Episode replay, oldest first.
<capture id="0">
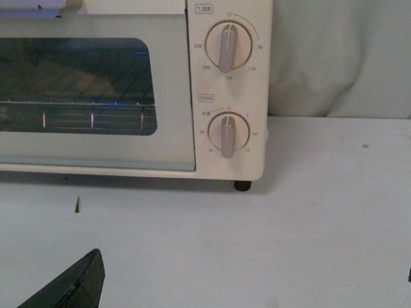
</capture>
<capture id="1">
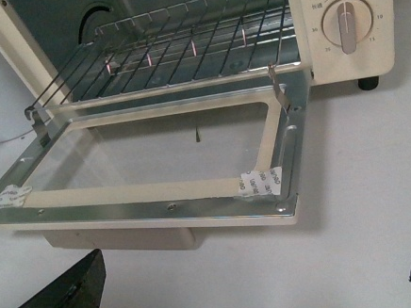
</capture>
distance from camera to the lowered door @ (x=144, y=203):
265 mm
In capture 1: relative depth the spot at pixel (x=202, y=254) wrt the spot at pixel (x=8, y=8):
-98 mm
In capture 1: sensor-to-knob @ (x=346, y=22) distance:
269 mm
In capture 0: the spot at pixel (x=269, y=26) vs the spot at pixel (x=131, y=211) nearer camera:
The spot at pixel (x=269, y=26)
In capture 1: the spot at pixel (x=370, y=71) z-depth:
305 mm
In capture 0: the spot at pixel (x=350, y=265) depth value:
298 mm
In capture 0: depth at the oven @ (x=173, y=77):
314 mm
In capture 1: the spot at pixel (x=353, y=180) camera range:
270 mm
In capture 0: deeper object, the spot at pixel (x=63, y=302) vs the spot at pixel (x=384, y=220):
The spot at pixel (x=384, y=220)
